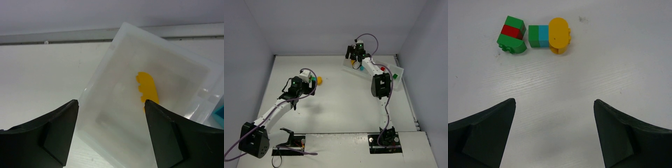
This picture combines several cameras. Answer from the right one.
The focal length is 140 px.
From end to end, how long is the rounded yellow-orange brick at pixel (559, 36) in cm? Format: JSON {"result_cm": 6.8}
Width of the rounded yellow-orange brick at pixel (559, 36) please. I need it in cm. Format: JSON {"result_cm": 4.0}
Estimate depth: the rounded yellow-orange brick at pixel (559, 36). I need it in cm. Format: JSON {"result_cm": 25.6}
